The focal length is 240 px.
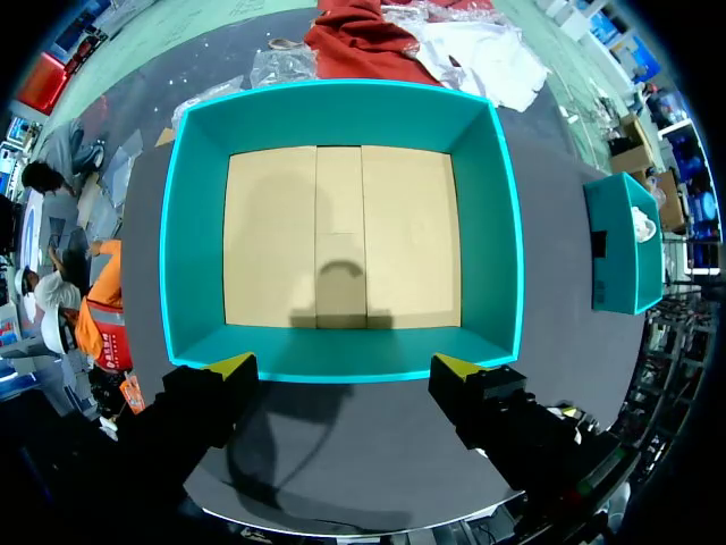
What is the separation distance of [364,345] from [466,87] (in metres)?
1.600

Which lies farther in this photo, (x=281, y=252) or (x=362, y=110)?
(x=281, y=252)

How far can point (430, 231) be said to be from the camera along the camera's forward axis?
32.9cm

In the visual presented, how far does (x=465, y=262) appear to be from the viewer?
0.317 meters

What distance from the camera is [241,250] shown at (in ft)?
1.059

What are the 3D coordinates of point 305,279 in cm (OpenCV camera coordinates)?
(-6.4, 1.3, 32.4)

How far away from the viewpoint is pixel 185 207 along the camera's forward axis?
226mm

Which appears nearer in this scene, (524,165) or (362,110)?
(362,110)

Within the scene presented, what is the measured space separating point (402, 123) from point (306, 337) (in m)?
0.299

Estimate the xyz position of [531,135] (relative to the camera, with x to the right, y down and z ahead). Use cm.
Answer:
(38.0, -28.5, 34.3)

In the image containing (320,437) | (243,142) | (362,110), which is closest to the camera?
(362,110)

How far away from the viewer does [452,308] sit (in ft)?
1.079

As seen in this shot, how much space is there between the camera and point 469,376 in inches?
3.05

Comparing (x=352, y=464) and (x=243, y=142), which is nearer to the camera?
(x=243, y=142)

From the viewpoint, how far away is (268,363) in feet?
0.687

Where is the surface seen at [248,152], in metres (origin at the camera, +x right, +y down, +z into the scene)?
(-0.163, -0.185, 0.322)

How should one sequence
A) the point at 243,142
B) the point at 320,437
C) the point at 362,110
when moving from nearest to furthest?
the point at 362,110 < the point at 243,142 < the point at 320,437

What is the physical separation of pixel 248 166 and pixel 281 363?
0.288 metres

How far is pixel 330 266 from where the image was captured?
0.326 m

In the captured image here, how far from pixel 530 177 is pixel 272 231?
1.541 feet

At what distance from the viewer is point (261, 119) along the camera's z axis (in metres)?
0.245

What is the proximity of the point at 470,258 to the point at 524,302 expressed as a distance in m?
0.164

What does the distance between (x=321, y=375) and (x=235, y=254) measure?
224mm
